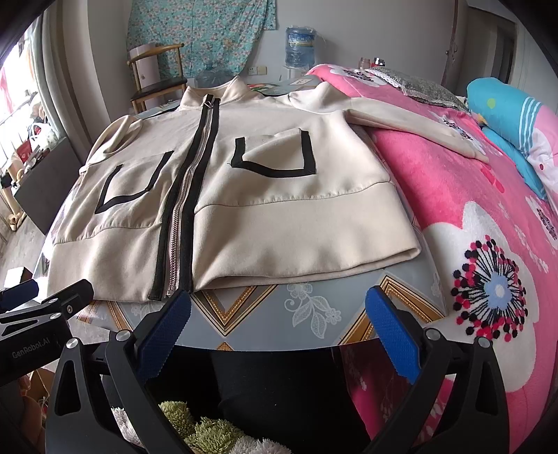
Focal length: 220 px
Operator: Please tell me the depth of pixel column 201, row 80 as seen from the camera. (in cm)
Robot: 141.2
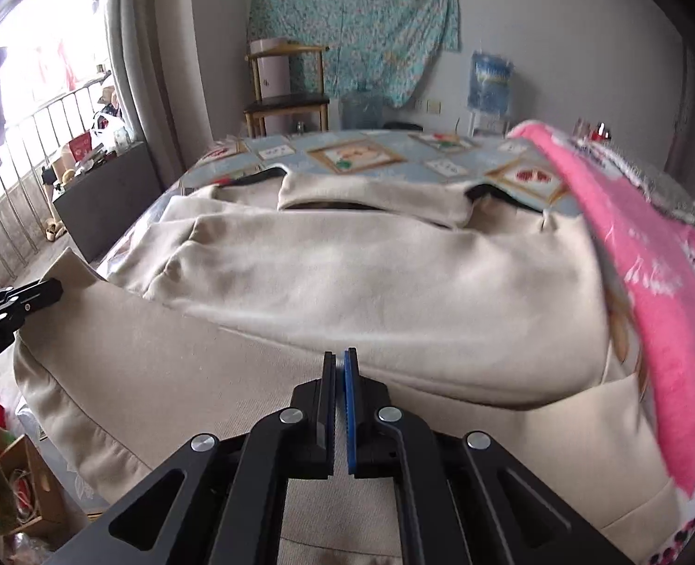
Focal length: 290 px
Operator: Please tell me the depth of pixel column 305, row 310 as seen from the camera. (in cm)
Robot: 19.3
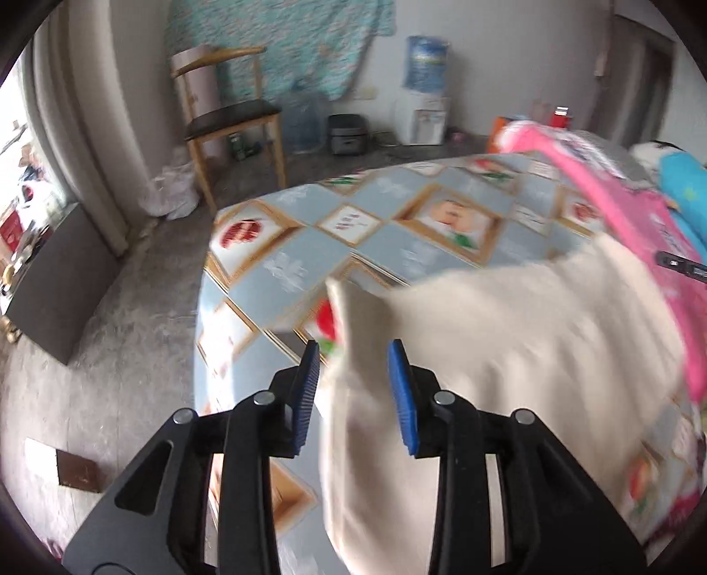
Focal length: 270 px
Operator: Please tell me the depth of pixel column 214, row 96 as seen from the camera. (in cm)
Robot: 112.0
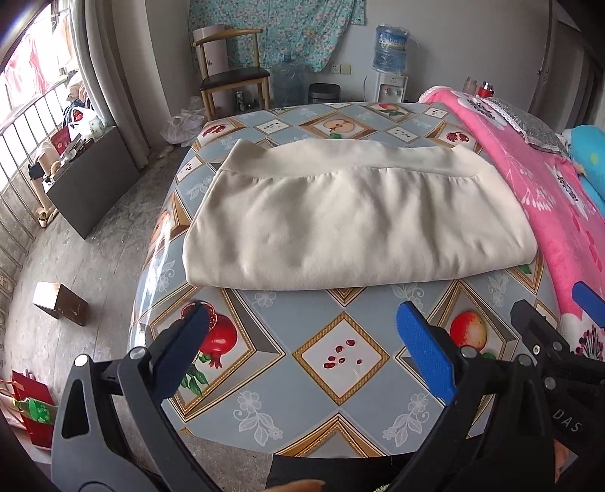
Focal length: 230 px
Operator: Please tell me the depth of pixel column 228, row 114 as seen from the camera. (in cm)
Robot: 158.6
